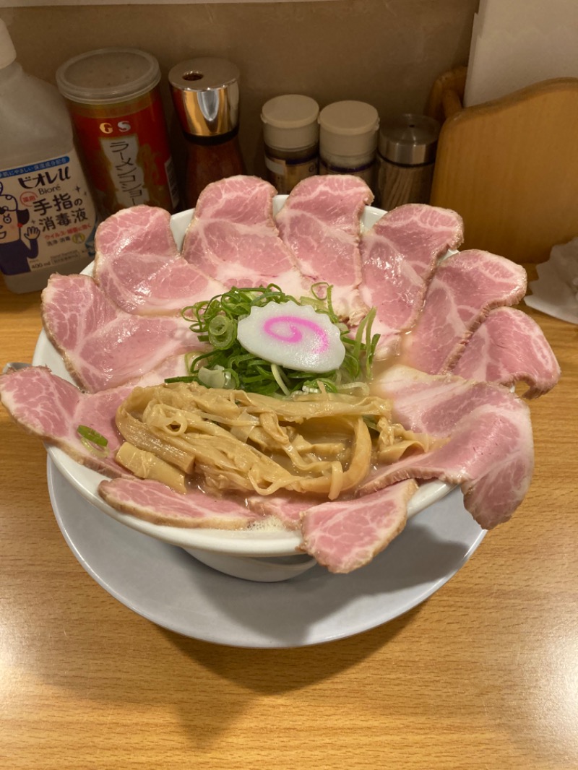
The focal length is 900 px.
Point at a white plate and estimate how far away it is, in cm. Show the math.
Position in the image: (263, 605)
Edge pixels: (87, 571), (441, 584)
Span in the image = sqrt((441 - 87)**2 + (584 - 571)**2) = 354 px
Physical span ~ 18.7 cm
Depth = focal length * physical span / span in the image = 900 * 18.7 / 354 = 47.5 cm
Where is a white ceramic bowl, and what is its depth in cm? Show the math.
Position in the image: (202, 540)
Edge pixels: (35, 349), (313, 565)
Span in the image = sqrt((313 - 35)**2 + (565 - 349)**2) = 352 px
Physical span ~ 16.2 cm
Depth = focal length * physical span / span in the image = 900 * 16.2 / 352 = 41.4 cm
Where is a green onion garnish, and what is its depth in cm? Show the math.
Position in the image: (261, 370)
Edge pixels: (199, 339), (374, 352)
Span in the image = sqrt((374 - 199)**2 + (352 - 339)**2) = 175 px
Physical span ~ 9.8 cm
Depth = focal length * physical span / span in the image = 900 * 9.8 / 175 = 50.4 cm
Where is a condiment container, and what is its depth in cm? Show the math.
Position in the image: (121, 126)
Edge pixels: (98, 50), (146, 203)
Span in the image = sqrt((146 - 98)**2 + (203 - 50)**2) = 160 px
Physical span ~ 10.8 cm
Depth = focal length * physical span / span in the image = 900 * 10.8 / 160 = 60.8 cm
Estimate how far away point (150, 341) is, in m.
0.526
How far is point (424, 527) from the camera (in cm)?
49.4
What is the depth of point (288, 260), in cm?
55.7
